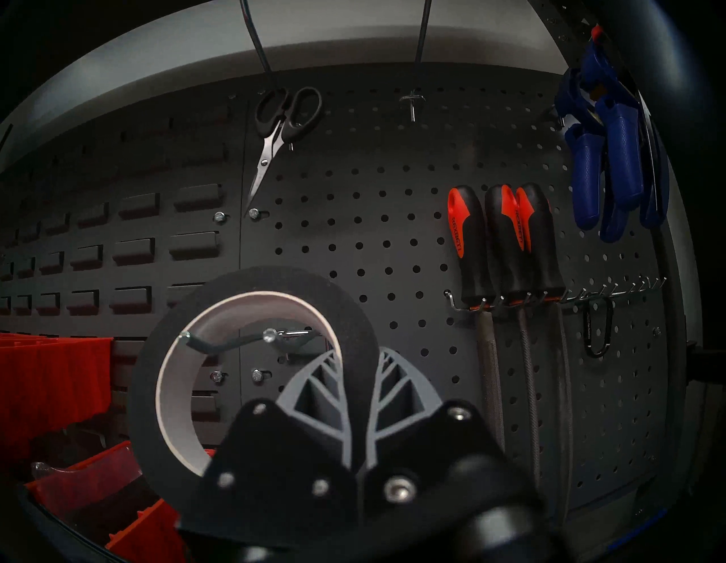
**Quick one: point (536, 249) or point (309, 213), which is farther out from the camera?**
Point (309, 213)

**Quick one: point (302, 173) or point (533, 261), which is farther out from the camera?**
Point (302, 173)

**Quick one: point (433, 88) or point (523, 262), which is farther out from the camera?**
Point (433, 88)

**Point (305, 36) — depth? Measure in metres.**
0.435 metres

